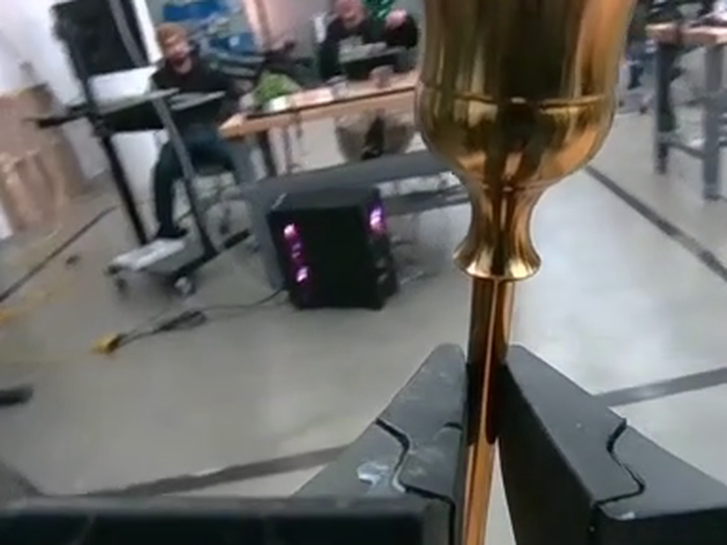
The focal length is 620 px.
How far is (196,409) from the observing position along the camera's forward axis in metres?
2.296

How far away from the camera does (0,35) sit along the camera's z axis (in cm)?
503.4

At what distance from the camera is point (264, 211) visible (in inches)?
108.54

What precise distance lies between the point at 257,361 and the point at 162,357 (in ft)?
1.564

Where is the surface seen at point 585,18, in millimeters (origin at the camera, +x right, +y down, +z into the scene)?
(27, -30, 71)

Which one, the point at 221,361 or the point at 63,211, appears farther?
the point at 63,211

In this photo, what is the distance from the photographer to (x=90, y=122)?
309.5 cm

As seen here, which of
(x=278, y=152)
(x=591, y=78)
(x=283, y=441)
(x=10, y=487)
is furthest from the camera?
(x=278, y=152)

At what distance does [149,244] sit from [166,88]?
0.917 meters

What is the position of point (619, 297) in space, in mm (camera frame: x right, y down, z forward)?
(1032, 99, 2377)

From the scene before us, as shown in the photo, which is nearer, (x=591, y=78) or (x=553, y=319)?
(x=591, y=78)

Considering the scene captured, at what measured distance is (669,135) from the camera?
337.4cm

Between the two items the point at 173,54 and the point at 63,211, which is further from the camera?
the point at 63,211

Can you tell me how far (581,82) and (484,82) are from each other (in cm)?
1.2

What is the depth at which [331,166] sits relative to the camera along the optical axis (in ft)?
9.589

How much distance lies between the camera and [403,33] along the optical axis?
302.2cm

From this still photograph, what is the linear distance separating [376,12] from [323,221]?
1.312 metres

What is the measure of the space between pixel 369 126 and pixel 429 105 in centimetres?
316.9

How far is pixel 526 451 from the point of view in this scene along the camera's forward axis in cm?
7.9

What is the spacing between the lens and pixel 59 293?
12.039ft

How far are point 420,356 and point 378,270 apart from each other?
519 mm

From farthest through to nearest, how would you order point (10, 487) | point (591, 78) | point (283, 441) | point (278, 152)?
point (278, 152)
point (283, 441)
point (10, 487)
point (591, 78)

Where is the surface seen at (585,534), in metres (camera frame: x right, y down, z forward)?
(0.022, 0.026, 0.058)
